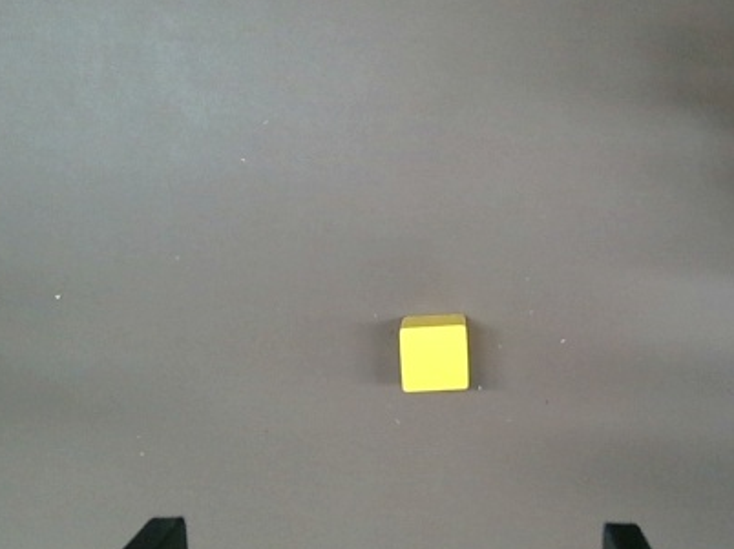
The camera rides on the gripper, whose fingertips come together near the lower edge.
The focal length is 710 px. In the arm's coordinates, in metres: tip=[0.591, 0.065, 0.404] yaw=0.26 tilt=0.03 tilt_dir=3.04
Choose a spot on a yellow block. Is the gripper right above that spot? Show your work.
Yellow block: pixel (433, 340)
Spot straight below the gripper: (444, 304)
Offset right in the image ~ -0.007 m
Offset up in the image ~ -0.020 m
Image right, in the arm's axes = (cos(yaw), sin(yaw)) = (cos(0.26), sin(0.26)) = (0.966, 0.257)
Image up, in the arm's axes = (-sin(yaw), cos(yaw)) = (-0.257, 0.966)
Move = offset right * image right + offset up * image up = -0.007 * (0.966, 0.257) + (-0.020) * (-0.257, 0.966) = (-0.002, -0.021) m
New position = tip + move = (0.591, 0.065) + (-0.002, -0.021) = (0.589, 0.044) m
Distance to move = sqrt((-0.002)**2 + (-0.021)**2) = 0.021 m
Lined up (within 0.02 m)? 0.021 >= 0.02, so no
